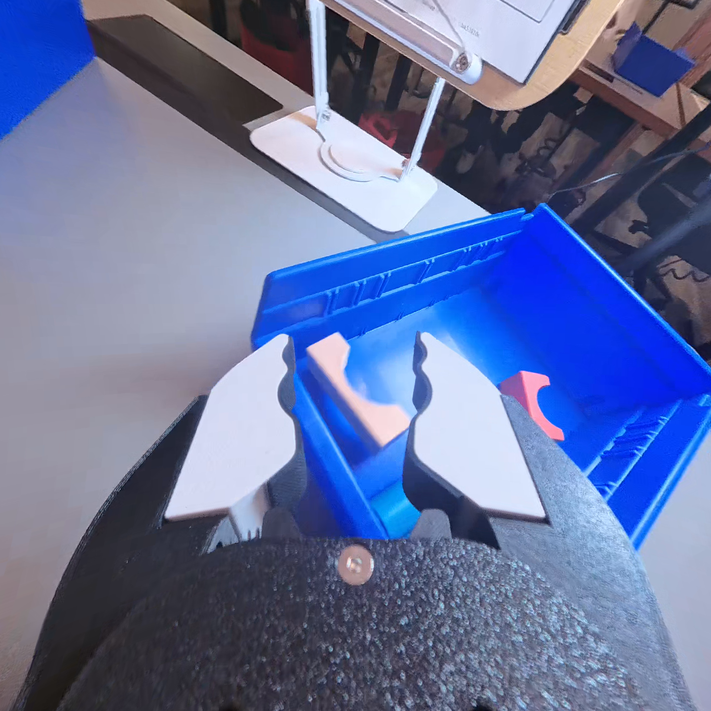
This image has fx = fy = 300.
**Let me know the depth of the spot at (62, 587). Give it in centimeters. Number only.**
5.1

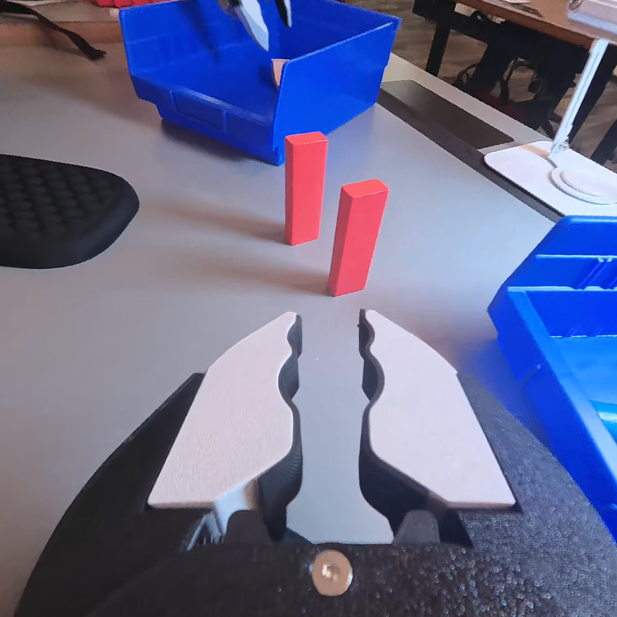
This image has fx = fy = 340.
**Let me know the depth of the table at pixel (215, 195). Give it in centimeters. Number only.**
36.7

